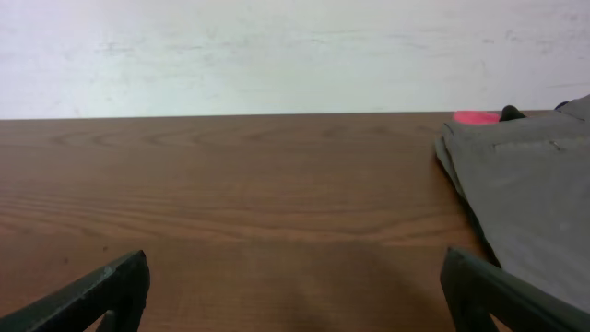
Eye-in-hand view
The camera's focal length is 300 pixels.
Compared with the fingertips, the grey cloth at column 514, row 161 sits off to the side by 26.4 centimeters to the right.
The remaining forward travel before the fingers are even with the grey cloth at column 514, row 161 is 25.4 centimeters.
